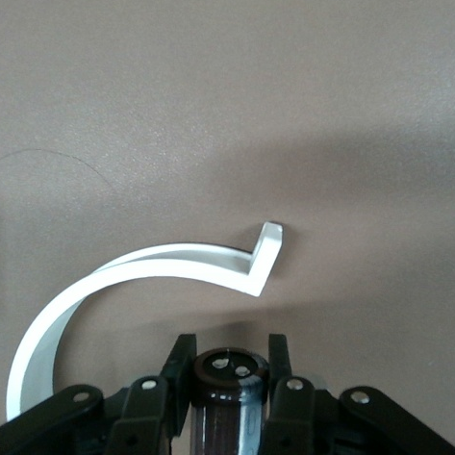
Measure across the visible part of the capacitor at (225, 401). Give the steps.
Real size: about 2.4 cm
Edge pixels: (192, 400), (264, 404)
Size in the image = sqrt((264 - 192)^2 + (404 - 400)^2) = 72 px
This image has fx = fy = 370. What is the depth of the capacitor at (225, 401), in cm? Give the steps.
Distance = focal length * real size / size in the image = 370 * 2.4 / 72 = 12.3 cm
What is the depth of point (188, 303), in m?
0.179
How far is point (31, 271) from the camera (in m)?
0.180
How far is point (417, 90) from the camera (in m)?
0.158
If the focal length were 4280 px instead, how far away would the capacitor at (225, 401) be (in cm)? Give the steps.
Distance = focal length * real size / size in the image = 4280 * 2.4 / 72 = 142.7 cm
